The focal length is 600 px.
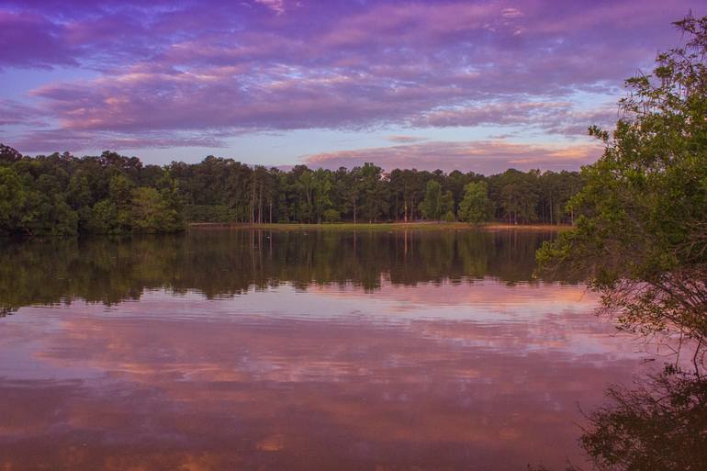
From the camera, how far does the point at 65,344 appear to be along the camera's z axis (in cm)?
1608

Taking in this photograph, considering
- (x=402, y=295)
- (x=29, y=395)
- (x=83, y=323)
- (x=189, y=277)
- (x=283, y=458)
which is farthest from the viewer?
(x=189, y=277)

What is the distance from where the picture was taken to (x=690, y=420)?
1087 cm

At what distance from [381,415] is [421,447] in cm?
149

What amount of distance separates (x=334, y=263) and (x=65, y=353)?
28.7 m

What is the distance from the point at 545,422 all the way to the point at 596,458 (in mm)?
1382

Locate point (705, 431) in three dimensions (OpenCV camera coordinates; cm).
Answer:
(608, 338, 1034)

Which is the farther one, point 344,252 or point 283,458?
point 344,252

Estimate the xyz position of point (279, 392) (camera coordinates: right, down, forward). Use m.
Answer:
(-1.51, 3.21, 12.23)

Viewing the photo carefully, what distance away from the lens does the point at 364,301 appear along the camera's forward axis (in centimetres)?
2469

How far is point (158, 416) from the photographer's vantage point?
10.8 m

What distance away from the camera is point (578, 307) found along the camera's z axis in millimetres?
23297

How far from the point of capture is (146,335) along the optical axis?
687 inches

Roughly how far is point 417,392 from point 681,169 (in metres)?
6.68

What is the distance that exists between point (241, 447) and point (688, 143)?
988cm

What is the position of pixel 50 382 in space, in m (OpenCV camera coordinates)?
(-6.44, 3.12, 12.70)

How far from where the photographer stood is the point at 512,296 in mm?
26516

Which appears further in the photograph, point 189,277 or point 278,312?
point 189,277

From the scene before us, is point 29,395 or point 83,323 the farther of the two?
point 83,323

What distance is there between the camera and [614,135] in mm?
13414

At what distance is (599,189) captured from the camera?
13.1 meters

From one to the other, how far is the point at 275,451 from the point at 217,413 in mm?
2005

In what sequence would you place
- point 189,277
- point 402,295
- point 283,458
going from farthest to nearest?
1. point 189,277
2. point 402,295
3. point 283,458
